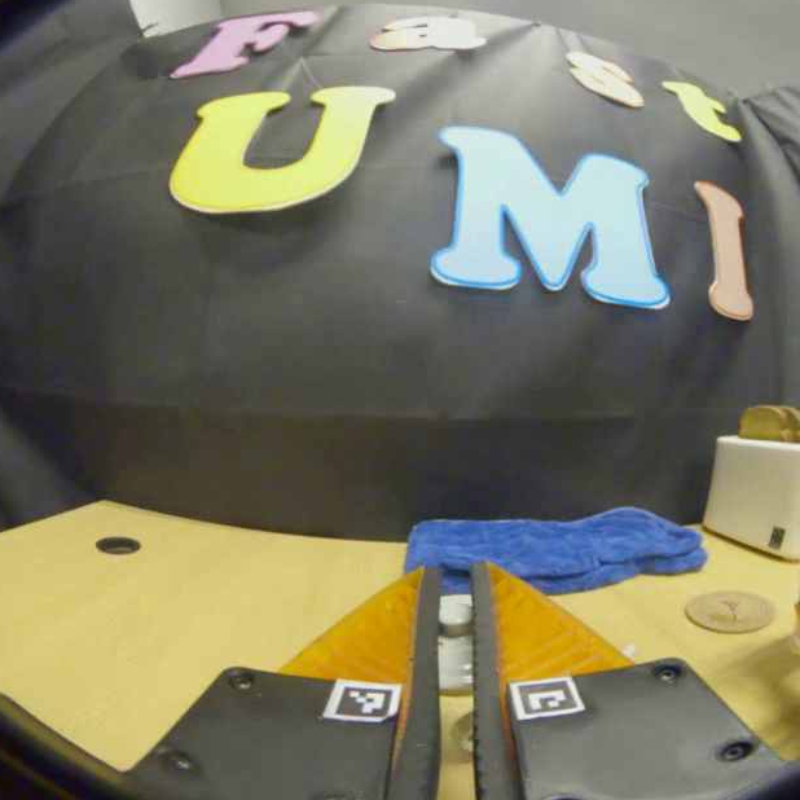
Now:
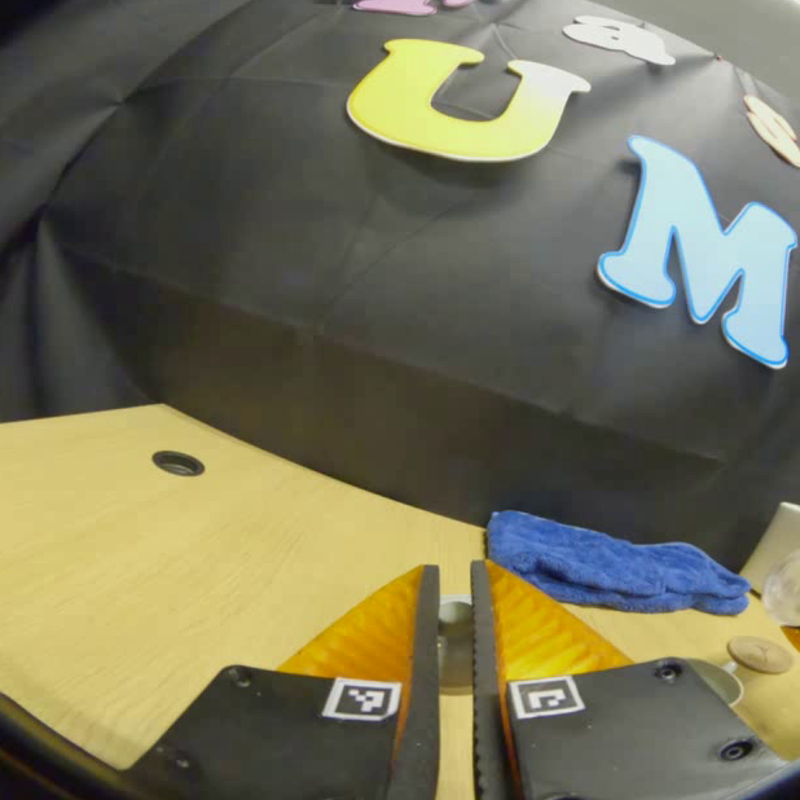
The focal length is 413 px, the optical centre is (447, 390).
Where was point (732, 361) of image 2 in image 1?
[606, 316]
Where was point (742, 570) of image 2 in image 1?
[703, 517]
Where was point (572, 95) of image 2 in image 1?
[378, 108]
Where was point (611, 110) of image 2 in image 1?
[422, 110]
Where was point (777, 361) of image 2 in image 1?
[658, 301]
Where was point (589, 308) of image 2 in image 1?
[435, 310]
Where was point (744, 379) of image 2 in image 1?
[628, 329]
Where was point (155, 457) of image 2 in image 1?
[99, 544]
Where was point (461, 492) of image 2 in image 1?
[374, 515]
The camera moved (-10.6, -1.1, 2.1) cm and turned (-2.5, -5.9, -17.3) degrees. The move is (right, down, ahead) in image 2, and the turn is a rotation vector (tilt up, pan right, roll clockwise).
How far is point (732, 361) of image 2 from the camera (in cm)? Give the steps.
In image 1: (606, 316)
Lens distortion: too large to triangulate
Estimated depth ≈ 51.2 cm
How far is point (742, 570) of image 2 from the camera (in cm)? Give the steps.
In image 1: (703, 517)
Lens distortion: too large to triangulate
Estimated depth ≈ 51.3 cm
